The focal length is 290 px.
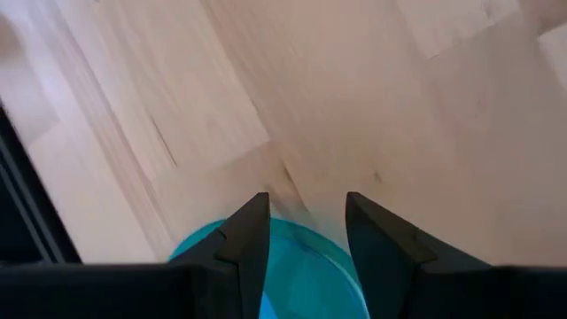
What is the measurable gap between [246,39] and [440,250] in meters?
0.162

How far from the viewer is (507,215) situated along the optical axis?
0.493 feet

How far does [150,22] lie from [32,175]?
179 mm

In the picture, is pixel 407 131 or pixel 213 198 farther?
pixel 213 198

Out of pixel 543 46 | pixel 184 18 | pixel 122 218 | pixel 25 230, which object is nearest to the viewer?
pixel 543 46

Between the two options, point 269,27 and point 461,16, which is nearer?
point 461,16

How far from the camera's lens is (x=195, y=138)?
0.199 metres

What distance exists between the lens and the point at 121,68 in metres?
0.210

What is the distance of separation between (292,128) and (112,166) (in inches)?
5.89

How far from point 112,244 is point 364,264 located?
222 millimetres

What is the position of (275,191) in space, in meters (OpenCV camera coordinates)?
(-0.005, 0.022, 0.187)

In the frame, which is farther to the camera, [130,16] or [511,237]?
[130,16]

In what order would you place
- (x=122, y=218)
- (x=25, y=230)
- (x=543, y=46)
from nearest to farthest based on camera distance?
(x=543, y=46)
(x=122, y=218)
(x=25, y=230)

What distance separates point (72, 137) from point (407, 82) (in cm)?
25.4

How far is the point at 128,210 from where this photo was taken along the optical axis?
22.5 centimetres

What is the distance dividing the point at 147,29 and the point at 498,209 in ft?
0.805

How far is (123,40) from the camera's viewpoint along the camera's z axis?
0.207 m

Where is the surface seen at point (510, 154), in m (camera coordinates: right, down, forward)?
(0.118, -0.002, 0.147)

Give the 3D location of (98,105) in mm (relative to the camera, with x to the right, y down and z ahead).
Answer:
(-143, -41, 221)

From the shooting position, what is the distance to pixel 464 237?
15.7 cm

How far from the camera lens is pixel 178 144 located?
20.4 centimetres

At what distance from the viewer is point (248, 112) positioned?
7.31 inches

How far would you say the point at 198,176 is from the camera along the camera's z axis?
0.664ft
